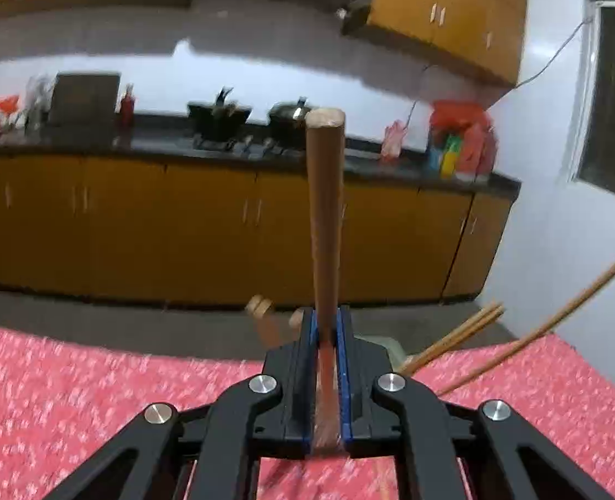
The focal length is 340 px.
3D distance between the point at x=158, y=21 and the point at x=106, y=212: 1.1 m
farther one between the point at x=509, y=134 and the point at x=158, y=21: the point at x=509, y=134
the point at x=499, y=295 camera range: 1.9 m
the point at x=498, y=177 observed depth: 1.9 m
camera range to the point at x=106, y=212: 1.2 m
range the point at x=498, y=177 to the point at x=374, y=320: 1.2 m
